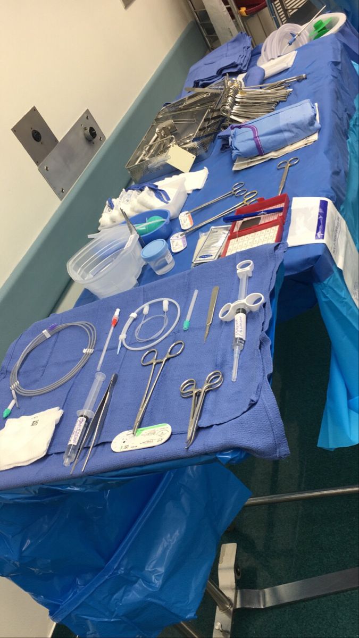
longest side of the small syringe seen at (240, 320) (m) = 0.19
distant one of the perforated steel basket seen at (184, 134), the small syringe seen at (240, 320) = perforated steel basket
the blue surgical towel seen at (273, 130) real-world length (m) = 0.22
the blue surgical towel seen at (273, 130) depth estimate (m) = 1.60
